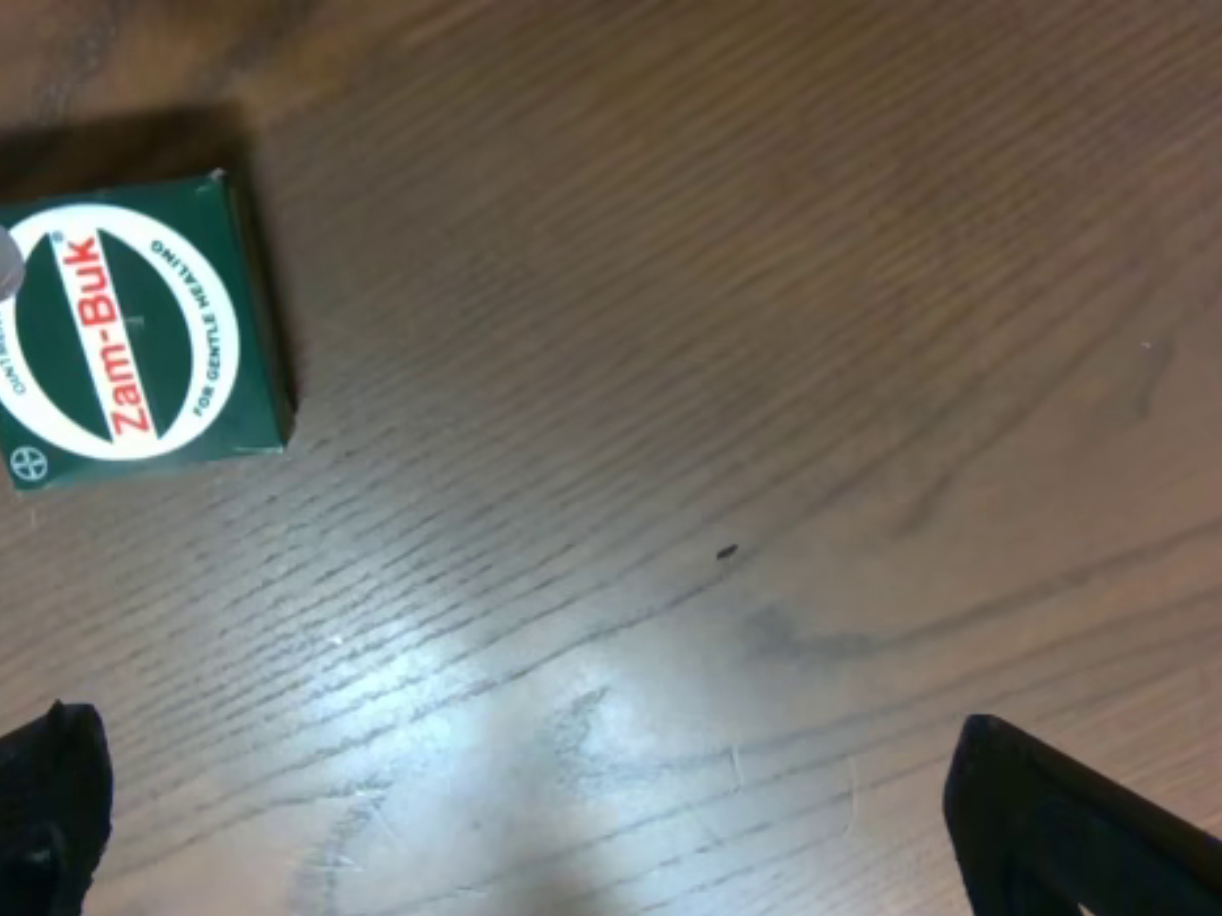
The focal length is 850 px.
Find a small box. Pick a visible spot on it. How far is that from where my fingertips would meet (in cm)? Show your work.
Where the fingertips would meet: at (524, 779), depth: about 9.5 cm
Small box: at (124, 354), depth: about 18.3 cm
Forward = object depth - fingertip depth = 18.3 - 9.5 = 8.8 cm
Right of the fingertips: about -8.7 cm
Down from the fingertips: about -5.9 cm
Total distance = sqrt(forward^2 + right^2 + down^2) = sqrt(8.8^2 + (-8.7)^2 + (-5.9)^2) = 13.7 cm
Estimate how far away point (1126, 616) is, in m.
0.28
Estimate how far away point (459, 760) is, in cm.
26.3
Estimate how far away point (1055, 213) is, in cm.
22.7
